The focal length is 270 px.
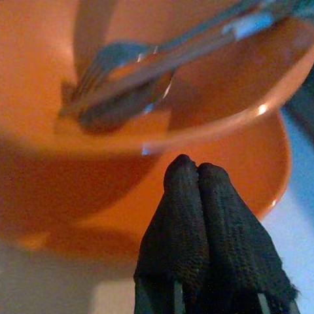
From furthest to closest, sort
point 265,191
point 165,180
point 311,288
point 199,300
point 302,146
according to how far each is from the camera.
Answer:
1. point 302,146
2. point 265,191
3. point 311,288
4. point 165,180
5. point 199,300

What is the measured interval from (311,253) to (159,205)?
0.095 metres

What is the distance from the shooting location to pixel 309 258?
12.1 cm

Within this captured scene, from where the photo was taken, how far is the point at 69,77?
0.181 metres

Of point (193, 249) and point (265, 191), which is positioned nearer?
point (193, 249)

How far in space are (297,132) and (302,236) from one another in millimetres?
77

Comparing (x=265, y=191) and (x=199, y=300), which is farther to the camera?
(x=265, y=191)

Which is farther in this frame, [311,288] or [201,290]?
[311,288]

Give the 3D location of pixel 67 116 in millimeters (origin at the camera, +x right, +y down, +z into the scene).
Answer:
(-50, -23, 153)

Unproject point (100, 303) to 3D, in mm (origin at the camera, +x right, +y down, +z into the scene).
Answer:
(-24, 62, 113)

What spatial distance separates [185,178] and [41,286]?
0.087 m

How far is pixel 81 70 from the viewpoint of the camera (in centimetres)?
18.8

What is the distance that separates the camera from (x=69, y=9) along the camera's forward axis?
0.622ft

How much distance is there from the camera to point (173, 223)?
2.48 inches

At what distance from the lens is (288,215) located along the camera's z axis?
0.135m

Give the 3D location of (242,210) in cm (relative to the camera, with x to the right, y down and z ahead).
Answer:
(2.2, 1.4, 6.6)

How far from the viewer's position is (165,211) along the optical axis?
0.068m

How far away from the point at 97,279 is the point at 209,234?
77 millimetres

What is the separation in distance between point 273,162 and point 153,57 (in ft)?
0.306

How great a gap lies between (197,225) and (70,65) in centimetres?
16.3

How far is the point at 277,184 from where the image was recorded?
5.55 inches

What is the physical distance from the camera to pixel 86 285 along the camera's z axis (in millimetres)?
118

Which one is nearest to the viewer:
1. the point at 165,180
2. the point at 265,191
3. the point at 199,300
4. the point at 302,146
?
the point at 199,300
